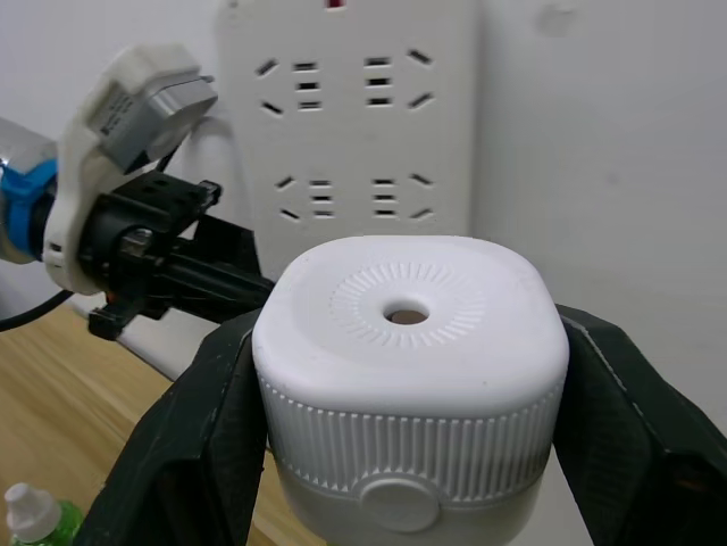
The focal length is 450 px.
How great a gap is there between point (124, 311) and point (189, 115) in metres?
0.085

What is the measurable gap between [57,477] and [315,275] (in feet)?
1.273

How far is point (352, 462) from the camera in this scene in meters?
0.069

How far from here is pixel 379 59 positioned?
12.4 cm

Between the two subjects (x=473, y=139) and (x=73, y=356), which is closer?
(x=473, y=139)

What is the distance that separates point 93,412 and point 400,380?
0.441 meters

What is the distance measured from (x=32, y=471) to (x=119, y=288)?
28.5 centimetres

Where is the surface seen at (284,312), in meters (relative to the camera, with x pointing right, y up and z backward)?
(-0.014, -0.007, -0.081)

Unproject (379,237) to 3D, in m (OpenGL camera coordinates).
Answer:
(0.004, 0.008, -0.108)

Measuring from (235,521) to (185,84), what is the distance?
15.0cm

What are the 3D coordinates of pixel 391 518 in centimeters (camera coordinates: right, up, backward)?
(0.4, -4.0, -7.2)

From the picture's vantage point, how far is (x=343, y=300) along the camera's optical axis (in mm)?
87

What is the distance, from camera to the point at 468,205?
15.3 cm

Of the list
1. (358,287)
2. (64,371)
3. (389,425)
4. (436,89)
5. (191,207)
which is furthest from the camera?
(64,371)

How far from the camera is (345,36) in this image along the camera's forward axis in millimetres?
122

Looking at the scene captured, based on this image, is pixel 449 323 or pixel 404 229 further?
pixel 404 229

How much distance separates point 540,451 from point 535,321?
0.069 ft

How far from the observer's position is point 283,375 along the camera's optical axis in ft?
0.226

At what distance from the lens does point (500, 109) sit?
13.7cm

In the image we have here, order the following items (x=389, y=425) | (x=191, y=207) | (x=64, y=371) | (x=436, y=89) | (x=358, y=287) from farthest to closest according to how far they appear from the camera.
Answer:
(x=64, y=371)
(x=191, y=207)
(x=436, y=89)
(x=358, y=287)
(x=389, y=425)

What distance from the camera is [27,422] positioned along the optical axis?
397mm

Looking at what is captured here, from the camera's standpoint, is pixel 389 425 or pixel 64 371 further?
pixel 64 371

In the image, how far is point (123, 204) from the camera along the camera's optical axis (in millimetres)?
181
